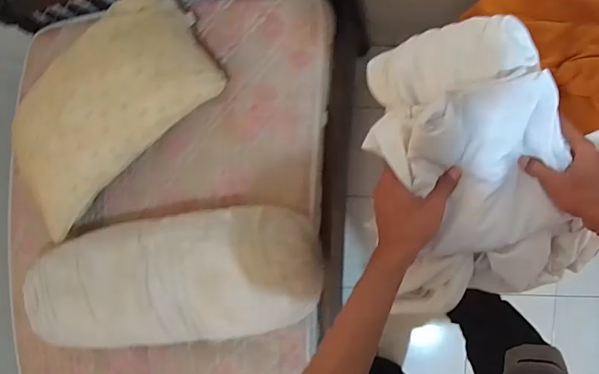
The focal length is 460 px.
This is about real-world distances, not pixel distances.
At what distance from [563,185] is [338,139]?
0.69 m

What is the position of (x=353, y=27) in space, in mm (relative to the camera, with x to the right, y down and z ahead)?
(118, -410, 1122)

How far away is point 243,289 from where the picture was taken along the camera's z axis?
2.931 ft

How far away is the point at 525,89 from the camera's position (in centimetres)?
47.8

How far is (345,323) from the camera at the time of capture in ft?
1.49

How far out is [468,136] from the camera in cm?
49.5

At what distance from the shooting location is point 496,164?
48.4cm

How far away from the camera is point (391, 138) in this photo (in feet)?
1.71

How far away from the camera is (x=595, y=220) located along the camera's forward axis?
44.9cm

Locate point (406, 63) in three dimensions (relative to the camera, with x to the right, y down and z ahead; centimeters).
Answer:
(12.5, -15.3, 53.8)

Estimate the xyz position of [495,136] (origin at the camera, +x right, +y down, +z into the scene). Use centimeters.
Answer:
(21.7, -6.0, 47.8)

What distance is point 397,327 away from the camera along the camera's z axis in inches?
56.44

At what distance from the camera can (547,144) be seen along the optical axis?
465mm
